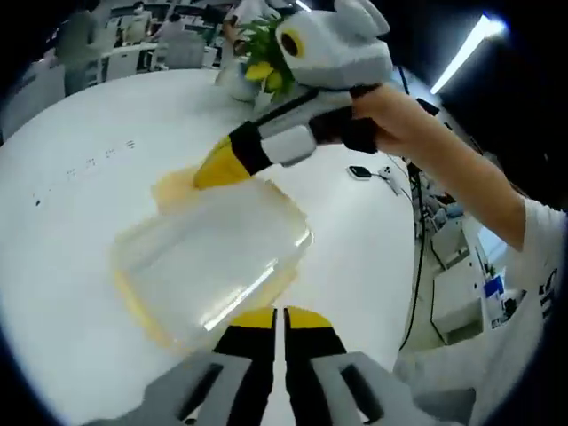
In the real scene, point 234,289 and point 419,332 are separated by 2132 mm, point to point.
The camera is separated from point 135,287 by 140 mm.
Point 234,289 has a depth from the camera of 194 mm.
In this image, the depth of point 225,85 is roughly 503 mm.
